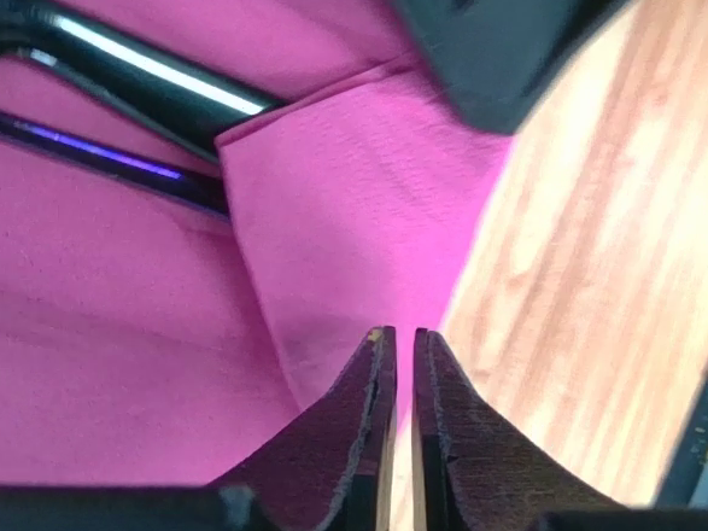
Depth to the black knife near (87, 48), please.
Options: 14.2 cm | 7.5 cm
14.2 cm
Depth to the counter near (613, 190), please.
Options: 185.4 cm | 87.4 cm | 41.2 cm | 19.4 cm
19.4 cm
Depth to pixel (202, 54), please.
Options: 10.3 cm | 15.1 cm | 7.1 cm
15.1 cm
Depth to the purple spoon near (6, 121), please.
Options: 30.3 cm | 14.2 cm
14.2 cm
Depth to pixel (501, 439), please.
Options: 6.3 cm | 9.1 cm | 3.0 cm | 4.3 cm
9.1 cm
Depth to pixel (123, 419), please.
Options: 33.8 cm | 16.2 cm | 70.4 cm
16.2 cm
